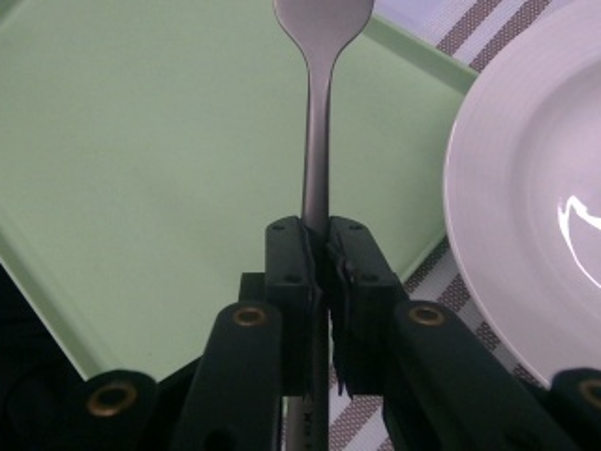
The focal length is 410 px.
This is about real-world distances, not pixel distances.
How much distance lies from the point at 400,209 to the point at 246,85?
12.8 centimetres

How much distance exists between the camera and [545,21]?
20.4 cm

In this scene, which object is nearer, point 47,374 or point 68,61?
point 68,61

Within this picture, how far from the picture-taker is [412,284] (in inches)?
8.51

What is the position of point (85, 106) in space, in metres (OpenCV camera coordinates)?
(-0.156, -0.087, 0.287)

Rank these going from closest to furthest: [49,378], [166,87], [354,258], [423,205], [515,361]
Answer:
[354,258]
[515,361]
[423,205]
[166,87]
[49,378]

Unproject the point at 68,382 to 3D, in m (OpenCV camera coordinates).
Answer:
(-0.199, 0.135, 0.338)

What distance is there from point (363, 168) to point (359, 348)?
168 millimetres

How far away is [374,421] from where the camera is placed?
20.0cm

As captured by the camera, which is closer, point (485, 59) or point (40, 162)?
point (485, 59)

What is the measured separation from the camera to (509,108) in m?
0.200

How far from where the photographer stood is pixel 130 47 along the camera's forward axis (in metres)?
0.293

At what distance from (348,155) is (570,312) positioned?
0.430ft

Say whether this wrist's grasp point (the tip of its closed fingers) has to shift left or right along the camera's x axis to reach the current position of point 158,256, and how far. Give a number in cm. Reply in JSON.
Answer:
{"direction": "left", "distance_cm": 8.9}

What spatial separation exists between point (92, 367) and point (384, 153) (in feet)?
0.676

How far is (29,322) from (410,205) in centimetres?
35.9

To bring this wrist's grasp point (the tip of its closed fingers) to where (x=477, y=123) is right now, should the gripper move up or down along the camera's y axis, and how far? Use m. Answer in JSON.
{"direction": "up", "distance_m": 0.055}

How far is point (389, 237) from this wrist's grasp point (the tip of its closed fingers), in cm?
11.8

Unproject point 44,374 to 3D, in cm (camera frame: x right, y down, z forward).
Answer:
(-22.2, 12.9, 34.0)

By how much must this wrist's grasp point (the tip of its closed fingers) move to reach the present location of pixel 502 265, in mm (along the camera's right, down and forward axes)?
(85, 11, 71)

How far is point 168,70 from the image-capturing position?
0.280 meters

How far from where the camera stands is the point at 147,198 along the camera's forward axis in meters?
0.257

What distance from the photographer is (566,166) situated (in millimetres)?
210

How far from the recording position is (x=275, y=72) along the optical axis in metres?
0.263

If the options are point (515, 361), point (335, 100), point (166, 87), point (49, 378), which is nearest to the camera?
point (515, 361)

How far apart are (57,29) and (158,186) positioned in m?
0.178

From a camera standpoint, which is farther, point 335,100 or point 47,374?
point 47,374
